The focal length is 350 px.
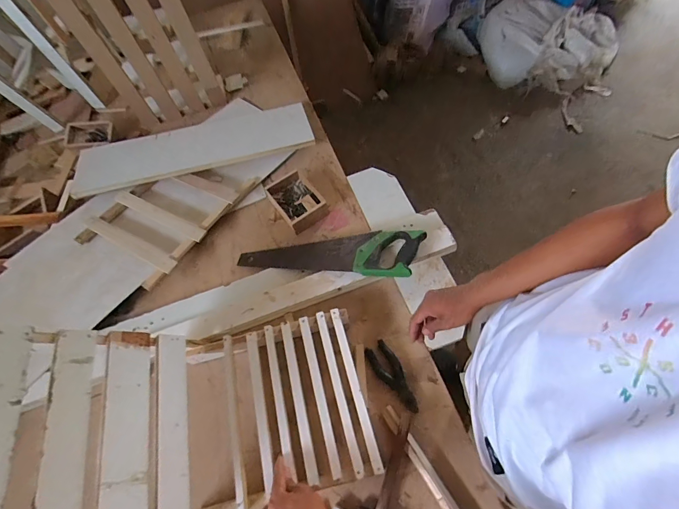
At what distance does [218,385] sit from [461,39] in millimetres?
2119

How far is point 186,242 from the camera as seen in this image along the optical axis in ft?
2.760

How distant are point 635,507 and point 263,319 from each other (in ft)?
2.065

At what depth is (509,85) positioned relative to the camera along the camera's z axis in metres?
1.831

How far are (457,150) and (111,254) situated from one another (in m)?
1.529

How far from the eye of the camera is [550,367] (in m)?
0.358

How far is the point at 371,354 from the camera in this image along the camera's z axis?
697mm

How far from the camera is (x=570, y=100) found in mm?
1788

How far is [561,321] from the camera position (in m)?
0.360

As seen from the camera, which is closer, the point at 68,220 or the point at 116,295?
the point at 116,295

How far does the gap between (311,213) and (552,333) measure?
1.925ft

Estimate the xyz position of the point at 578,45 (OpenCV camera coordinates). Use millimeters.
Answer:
(1236, -1076, 1798)

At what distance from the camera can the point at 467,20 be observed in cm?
187.2

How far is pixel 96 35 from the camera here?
902 mm

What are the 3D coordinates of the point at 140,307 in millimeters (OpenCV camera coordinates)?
(-455, 122, 796)

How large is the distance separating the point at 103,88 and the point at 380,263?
1111mm

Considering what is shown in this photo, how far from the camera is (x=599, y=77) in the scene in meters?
1.812

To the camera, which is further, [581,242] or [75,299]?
[75,299]

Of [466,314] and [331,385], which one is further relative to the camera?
[331,385]

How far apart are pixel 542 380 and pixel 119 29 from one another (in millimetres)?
1195

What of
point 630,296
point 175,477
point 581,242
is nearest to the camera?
point 630,296

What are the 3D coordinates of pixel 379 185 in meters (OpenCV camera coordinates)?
(0.103, -0.179, 0.904)

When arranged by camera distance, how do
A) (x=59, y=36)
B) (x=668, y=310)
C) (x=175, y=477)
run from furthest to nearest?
(x=59, y=36)
(x=175, y=477)
(x=668, y=310)
